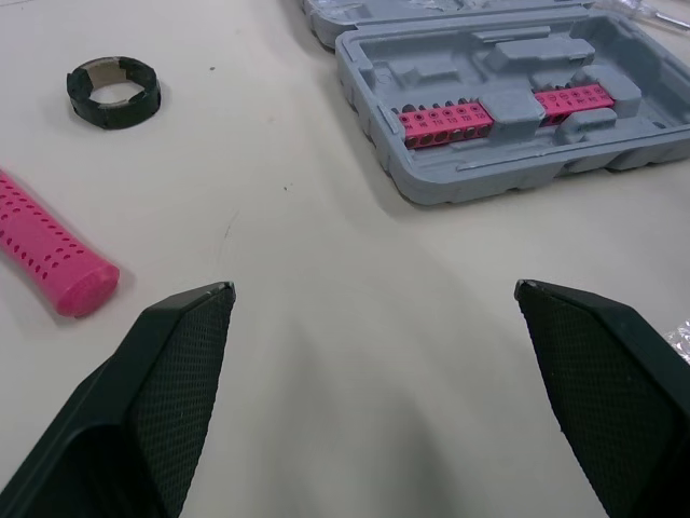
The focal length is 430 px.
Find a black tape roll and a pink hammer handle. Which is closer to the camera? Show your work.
Black tape roll: pixel (101, 72), depth ≈ 21.5 cm
Pink hammer handle: pixel (76, 280), depth ≈ 14.0 cm
Compare the depths: 14.0 < 21.5
Answer: pink hammer handle
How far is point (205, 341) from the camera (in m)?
0.083
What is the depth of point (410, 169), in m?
0.177
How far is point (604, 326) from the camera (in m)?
0.069
